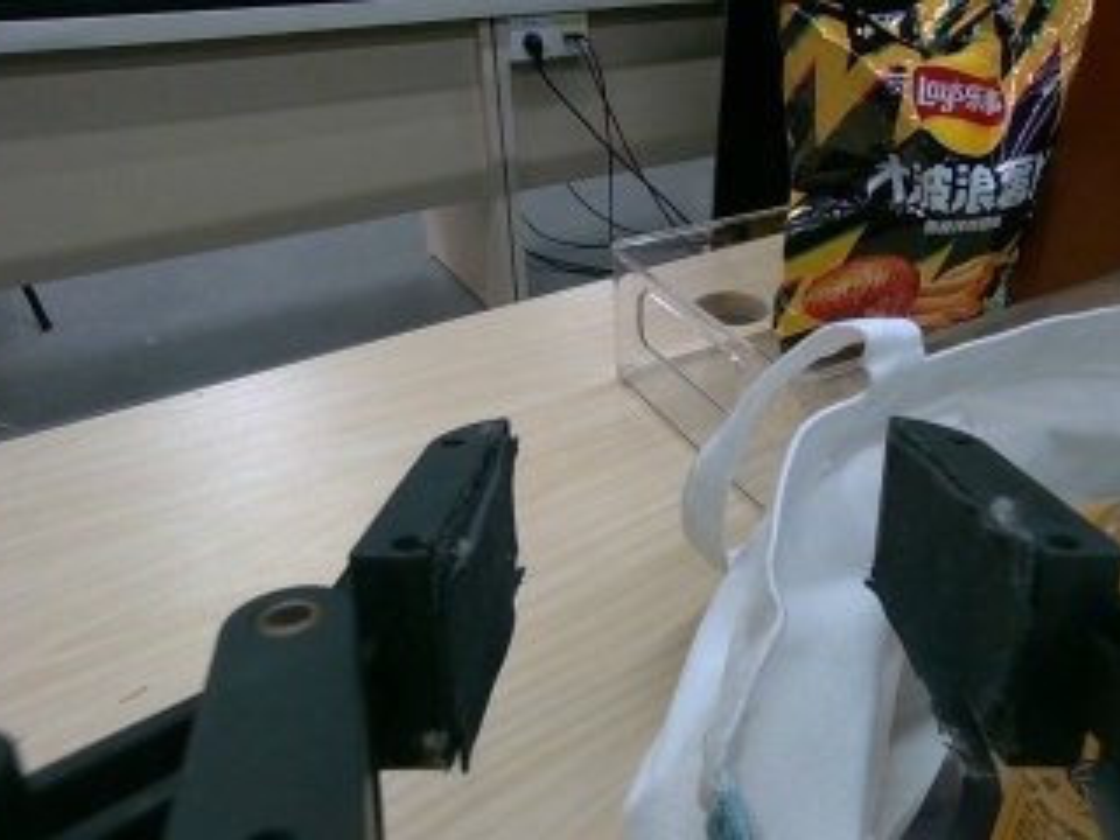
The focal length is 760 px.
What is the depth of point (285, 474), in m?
0.356
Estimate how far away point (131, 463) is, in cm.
36.2
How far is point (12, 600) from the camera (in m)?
0.291
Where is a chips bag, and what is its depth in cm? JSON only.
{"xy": [929, 82], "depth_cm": 34.8}
